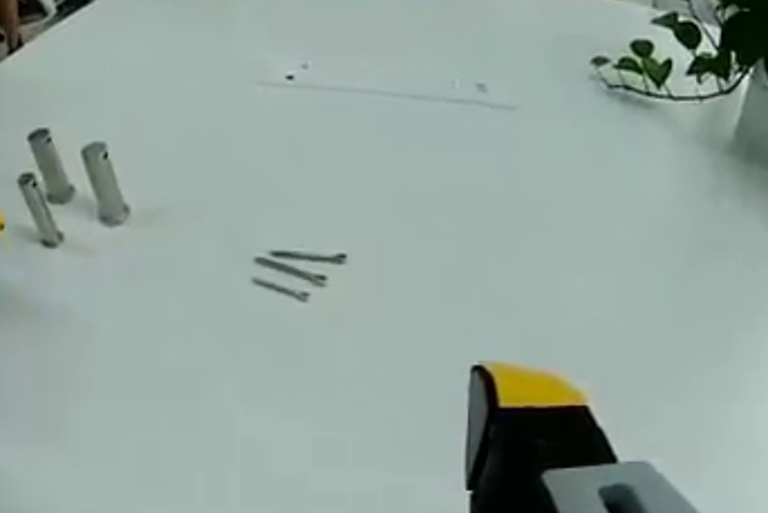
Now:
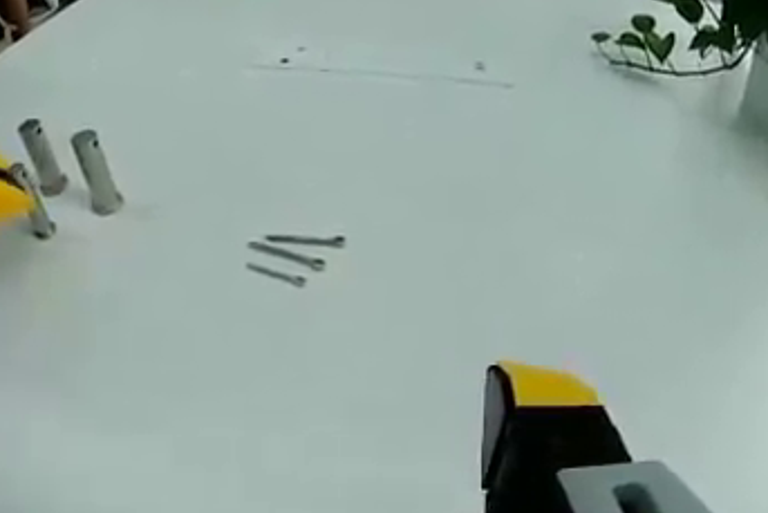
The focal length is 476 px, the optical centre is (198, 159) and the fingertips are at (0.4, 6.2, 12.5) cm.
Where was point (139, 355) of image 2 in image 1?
[146, 364]
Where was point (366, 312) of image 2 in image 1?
[366, 327]
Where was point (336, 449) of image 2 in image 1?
[335, 459]
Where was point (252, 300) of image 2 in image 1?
[256, 314]
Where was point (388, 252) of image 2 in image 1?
[388, 268]
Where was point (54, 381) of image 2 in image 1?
[61, 389]
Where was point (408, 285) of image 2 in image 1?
[407, 301]
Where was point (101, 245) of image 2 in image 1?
[109, 255]
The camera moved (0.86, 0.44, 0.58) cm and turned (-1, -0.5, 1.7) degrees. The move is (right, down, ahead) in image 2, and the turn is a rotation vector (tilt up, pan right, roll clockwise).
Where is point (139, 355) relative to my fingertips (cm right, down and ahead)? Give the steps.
In image 1: (146, 364)
Lens distortion: small
Corrected for the turn = (146, 364) rotated by (1, 0.5, -1.7) degrees = (156, 355)
Shift in x = 156 − 139 = 17 px
Pixels from centre = 156 − 198 = -42 px
Depth = (focal length × move right − pixels from centre × move ahead) / shift = (476 × 0.86 − (-42) × 0.58) / 17 = (409.36 − (-24.36)) / 17 = 433.72 / 17 = 25.5 cm
Right of the camera ≈ -3.4 cm
Down from the camera ≈ 11.2 cm
Offset = (right, down, depth) − fingertips = (-3.4, 11.2, 25.5) − (0.4, 6.2, 12.5) = (-3.8, 5.0, 13.0) cm
Would closing now pinch that exact spot? no
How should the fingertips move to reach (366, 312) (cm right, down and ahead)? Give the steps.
In image 1: (366, 327)
Lens distortion: too large to triangulate
Estimated depth ≈ 25.1 cm
Right of the camera ≈ 9.6 cm
Down from the camera ≈ 8.8 cm
Offset = (right, down, depth) − fingertips = (9.6, 8.8, 25.1) − (0.4, 6.2, 12.5) = (9.2, 2.6, 12.6) cm
Would closing now pinch that exact spot? no
